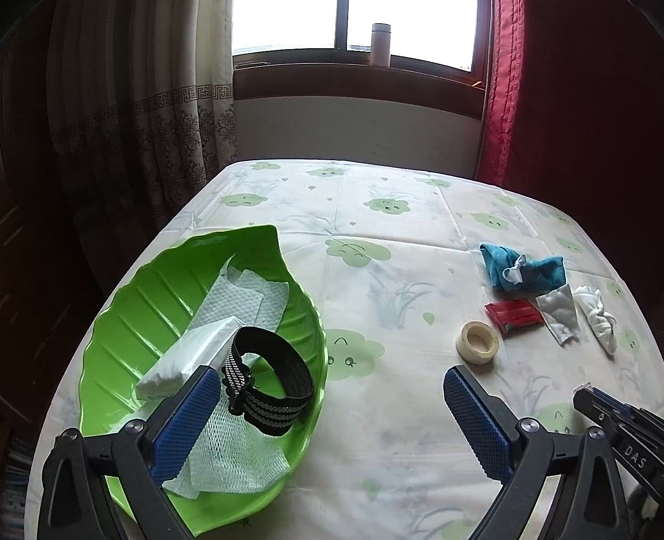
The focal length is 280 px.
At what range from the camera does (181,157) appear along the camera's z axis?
0.72m

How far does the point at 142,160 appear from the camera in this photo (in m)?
0.72

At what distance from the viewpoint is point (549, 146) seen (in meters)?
0.49

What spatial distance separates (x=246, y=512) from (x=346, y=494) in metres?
0.07

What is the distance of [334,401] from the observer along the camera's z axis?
6.65 inches

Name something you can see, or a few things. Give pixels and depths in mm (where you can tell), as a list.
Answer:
- white packet [189, 353]: 134 mm
- black striped band [270, 388]

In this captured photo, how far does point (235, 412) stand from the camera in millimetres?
115

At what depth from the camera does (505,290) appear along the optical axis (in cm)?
24.4

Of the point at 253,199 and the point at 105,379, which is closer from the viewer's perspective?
the point at 105,379

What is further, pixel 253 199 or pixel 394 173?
pixel 394 173

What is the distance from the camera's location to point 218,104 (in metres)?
0.68

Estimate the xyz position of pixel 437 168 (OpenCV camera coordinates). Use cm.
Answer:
(35.4, -34.7, 84.3)

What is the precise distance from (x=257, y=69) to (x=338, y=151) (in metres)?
0.39

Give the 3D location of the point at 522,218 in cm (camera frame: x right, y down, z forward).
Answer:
(33.2, -9.6, 39.3)

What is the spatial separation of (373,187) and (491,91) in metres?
0.58

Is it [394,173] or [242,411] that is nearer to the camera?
[242,411]

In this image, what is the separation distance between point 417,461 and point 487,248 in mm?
227

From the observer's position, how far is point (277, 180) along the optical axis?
43.0 centimetres
